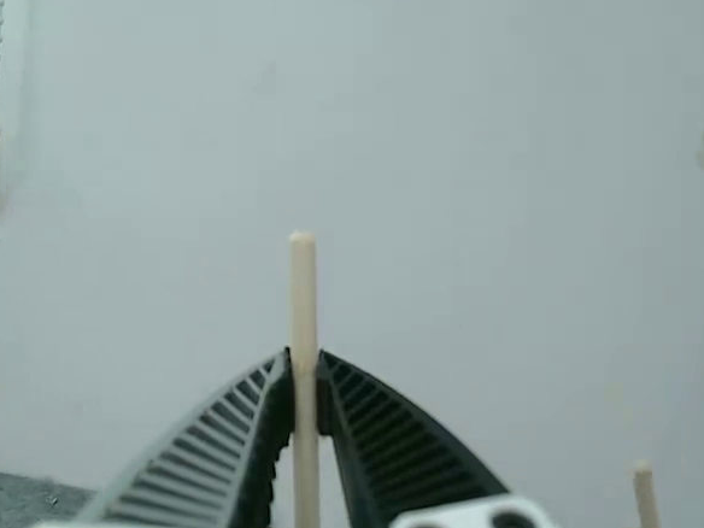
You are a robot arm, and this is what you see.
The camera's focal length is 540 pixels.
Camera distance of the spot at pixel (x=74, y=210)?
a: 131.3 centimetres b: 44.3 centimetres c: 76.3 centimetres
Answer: b
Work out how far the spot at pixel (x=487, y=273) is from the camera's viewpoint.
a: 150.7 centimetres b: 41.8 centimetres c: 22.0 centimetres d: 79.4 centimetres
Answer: b
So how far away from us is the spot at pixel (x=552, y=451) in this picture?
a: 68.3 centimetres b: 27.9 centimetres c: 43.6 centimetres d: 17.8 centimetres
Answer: c
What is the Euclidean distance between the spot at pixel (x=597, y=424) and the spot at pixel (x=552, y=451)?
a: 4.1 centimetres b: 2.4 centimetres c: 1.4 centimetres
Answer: a
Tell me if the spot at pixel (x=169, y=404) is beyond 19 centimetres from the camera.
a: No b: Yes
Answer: b
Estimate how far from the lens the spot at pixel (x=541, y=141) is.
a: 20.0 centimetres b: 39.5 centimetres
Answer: b
